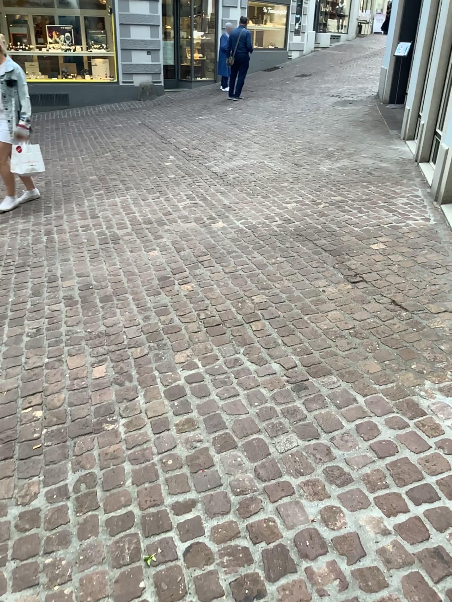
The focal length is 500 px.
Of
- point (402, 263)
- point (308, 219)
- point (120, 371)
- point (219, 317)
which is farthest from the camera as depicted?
point (308, 219)

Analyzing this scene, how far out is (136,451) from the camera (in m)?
1.98

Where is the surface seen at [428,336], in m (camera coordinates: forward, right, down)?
(2.52, 1.02, 0.21)

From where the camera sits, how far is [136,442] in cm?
203

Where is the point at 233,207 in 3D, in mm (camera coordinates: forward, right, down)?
(4602, 73, -801)

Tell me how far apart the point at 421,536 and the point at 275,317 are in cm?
143

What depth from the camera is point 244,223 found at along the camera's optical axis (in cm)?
421

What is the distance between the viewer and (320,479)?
1765 mm

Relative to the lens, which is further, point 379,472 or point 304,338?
point 304,338

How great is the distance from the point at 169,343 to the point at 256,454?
937 mm

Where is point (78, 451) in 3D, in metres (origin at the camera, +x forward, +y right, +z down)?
(2.02, -0.59, 0.63)

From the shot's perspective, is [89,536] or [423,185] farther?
[423,185]

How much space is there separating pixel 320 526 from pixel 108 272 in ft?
8.08

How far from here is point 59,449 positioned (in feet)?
6.70

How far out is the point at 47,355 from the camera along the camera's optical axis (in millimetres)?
2684

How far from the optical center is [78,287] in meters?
3.43

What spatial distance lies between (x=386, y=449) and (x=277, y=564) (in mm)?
611

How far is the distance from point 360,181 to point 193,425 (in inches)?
144

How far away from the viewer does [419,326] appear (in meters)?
2.61

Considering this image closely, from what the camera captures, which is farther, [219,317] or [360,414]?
[219,317]

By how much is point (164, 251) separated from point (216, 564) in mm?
2618

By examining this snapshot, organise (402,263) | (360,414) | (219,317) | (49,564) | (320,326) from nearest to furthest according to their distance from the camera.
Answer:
(49,564) → (360,414) → (320,326) → (219,317) → (402,263)

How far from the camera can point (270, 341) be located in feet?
8.50
